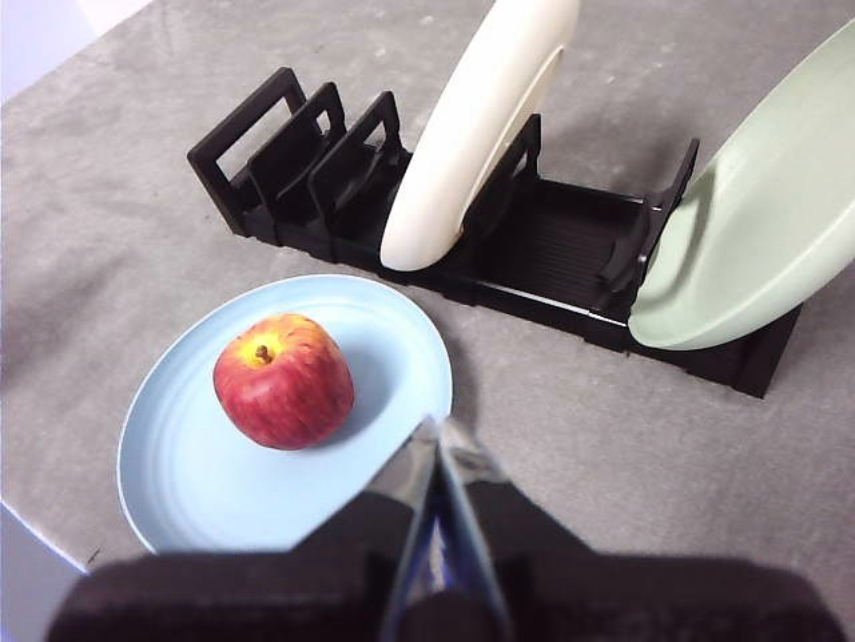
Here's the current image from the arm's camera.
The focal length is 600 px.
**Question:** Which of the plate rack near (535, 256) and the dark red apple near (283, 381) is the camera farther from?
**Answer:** The plate rack.

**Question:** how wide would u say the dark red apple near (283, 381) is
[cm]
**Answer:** 6.7 cm.

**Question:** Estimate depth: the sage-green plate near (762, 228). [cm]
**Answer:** 32.1 cm.

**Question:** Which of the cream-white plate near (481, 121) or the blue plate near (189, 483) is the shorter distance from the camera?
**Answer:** The cream-white plate.

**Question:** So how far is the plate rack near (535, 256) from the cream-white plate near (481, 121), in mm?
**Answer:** 157 mm.

